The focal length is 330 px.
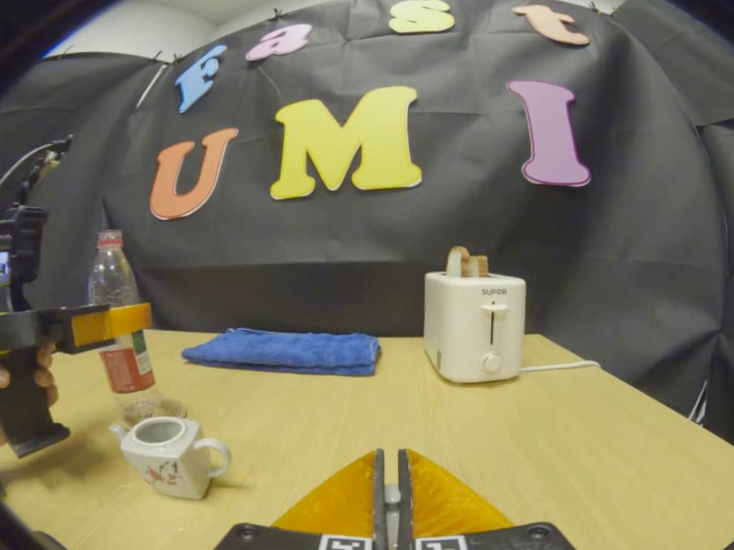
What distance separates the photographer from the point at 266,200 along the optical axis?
80.2cm

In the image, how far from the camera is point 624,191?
562mm

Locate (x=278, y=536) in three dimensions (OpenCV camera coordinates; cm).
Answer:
(-2.6, 7.6, 5.7)

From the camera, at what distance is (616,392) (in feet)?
1.106

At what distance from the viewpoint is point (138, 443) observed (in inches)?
6.21

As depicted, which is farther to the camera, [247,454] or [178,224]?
[178,224]

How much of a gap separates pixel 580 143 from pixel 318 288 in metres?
0.745

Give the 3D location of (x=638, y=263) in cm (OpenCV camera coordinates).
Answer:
(61.2, -7.0, 55.8)

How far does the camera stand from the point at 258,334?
26.69 inches

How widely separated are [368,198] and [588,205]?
500 mm

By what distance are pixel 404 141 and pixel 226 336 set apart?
25.19 inches

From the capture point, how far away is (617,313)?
1.905ft

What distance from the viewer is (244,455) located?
0.818ft

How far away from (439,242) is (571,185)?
1.139 feet

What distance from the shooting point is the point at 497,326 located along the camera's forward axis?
420 millimetres

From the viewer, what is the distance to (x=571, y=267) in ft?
2.050

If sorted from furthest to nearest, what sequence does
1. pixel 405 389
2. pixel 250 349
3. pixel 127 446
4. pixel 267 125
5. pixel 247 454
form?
pixel 267 125 > pixel 250 349 > pixel 405 389 > pixel 247 454 > pixel 127 446

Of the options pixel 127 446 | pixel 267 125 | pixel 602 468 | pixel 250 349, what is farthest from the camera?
pixel 267 125

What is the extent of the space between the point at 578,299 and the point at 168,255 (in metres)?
1.093

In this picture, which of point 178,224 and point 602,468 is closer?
point 602,468

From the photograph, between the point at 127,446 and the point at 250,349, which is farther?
the point at 250,349

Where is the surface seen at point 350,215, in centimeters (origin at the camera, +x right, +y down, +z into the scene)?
(-3.9, -15.9, 75.1)

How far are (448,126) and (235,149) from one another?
0.576 meters
